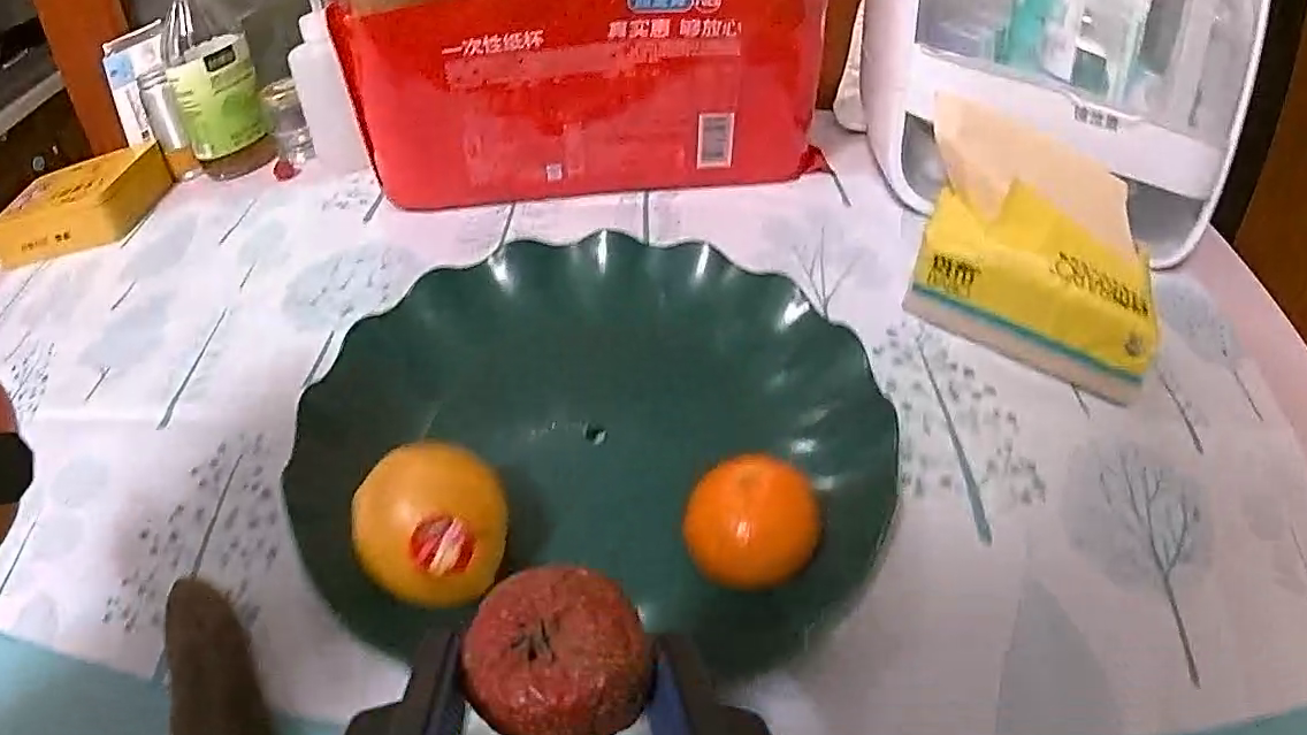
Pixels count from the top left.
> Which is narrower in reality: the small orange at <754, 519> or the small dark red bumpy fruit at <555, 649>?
The small dark red bumpy fruit
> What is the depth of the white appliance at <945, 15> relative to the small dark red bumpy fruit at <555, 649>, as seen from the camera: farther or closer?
Farther
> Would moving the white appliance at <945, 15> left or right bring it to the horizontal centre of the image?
Left
